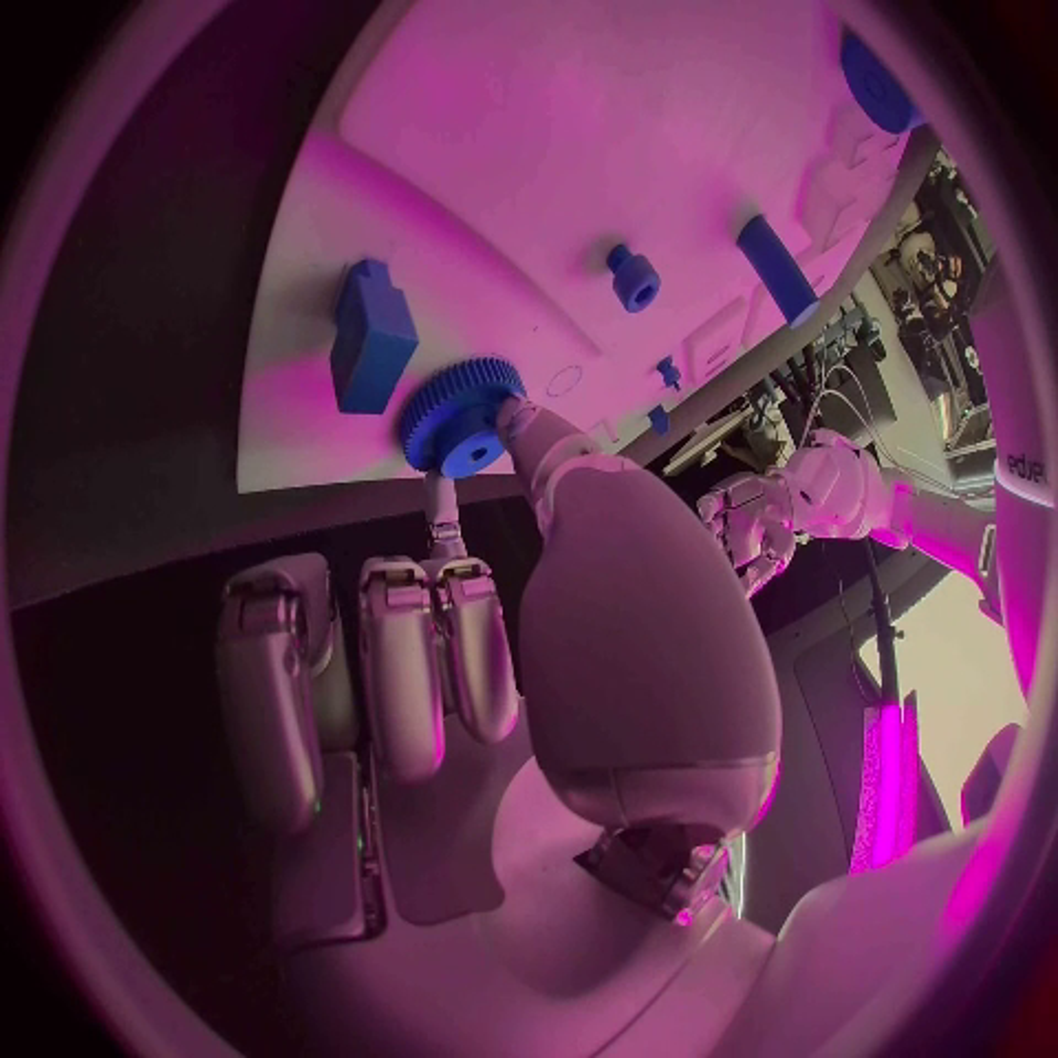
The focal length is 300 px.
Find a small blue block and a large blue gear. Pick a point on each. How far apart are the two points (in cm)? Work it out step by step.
Small blue block: pixel (375, 340), depth ≈ 5.2 cm
Large blue gear: pixel (450, 428), depth ≈ 11.6 cm
Offset in the image plane ≈ 0.2 cm
Depth offset = 11.6 − 5.2 = 6.4 cm
Total distance = √(offset in the image plane² + depth offset²) = √(0.2² + 6.4²) = 6.4 cm
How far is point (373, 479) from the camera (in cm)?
14.6
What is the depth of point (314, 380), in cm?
7.7
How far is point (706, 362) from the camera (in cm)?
21.5
